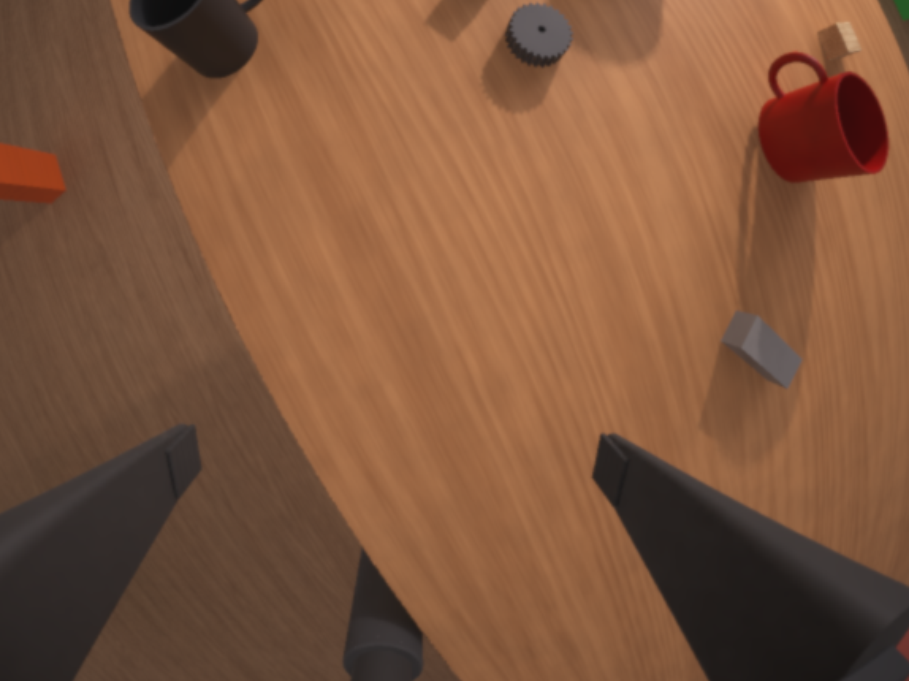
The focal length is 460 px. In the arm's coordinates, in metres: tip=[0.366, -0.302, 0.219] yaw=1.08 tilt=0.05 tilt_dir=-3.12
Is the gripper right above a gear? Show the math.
Gear: pixel (539, 35)
Spot straight below the gripper: (409, 310)
Gap right in the image ≈ 0.097 m
Gap up in the image ≈ 0.228 m
Image right, in the arm's axes = (cos(yaw), sin(yaw)) = (cos(1.08), sin(1.08)) = (0.471, 0.882)
Image up, in the arm's axes = (-sin(yaw), cos(yaw)) = (-0.882, 0.471)
Move = gap right * image right + gap up * image up = 0.097 * (0.471, 0.882) + 0.228 * (-0.882, 0.471) = (-0.155, 0.193) m
Goal = tip + move = (0.366, -0.302) + (-0.155, 0.193) = (0.211, -0.109) m
Distance to move = sqrt((-0.155)^2 + 0.193^2) = 0.248 m
Lined up (within 0.02 m)? 0.248 >= 0.02, so no
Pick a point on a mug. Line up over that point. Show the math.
Mug: pixel (211, 22)
Spot straight below the gripper: (409, 310)
Gap right in the image ≈ -0.144 m
Gap up in the image ≈ 0.211 m
Image right, in the arm's axes = (cos(yaw), sin(yaw)) = (cos(1.08), sin(1.08)) = (0.471, 0.882)
Image up, in the arm's axes = (-sin(yaw), cos(yaw)) = (-0.882, 0.471)
Move = gap right * image right + gap up * image up = -0.144 * (0.471, 0.882) + 0.211 * (-0.882, 0.471) = (-0.254, -0.028) m
Goal = tip + move = (0.366, -0.302) + (-0.254, -0.028) = (0.112, -0.330) m
Distance to move = sqrt((-0.254)^2 + (-0.028)^2) = 0.256 m
Lined up already (within 0.02 m)? 0.256 >= 0.02, so no
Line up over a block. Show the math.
Block: pixel (760, 349)
Spot straight below the gripper: (409, 310)
Gap right in the image ≈ 0.322 m
Gap up in the image ≈ -0.021 m
Image right, in the arm's axes = (cos(yaw), sin(yaw)) = (cos(1.08), sin(1.08)) = (0.471, 0.882)
Image up, in the arm's axes = (-sin(yaw), cos(yaw)) = (-0.882, 0.471)
Move = gap right * image right + gap up * image up = 0.322 * (0.471, 0.882) + (-0.021) * (-0.882, 0.471) = (0.170, 0.274) m
Goal = tip + move = (0.366, -0.302) + (0.170, 0.274) = (0.536, -0.028) m
Distance to move = sqrt(0.170^2 + 0.274^2) = 0.322 m
Lined up already (within 0.02 m)? 0.322 >= 0.02, so no
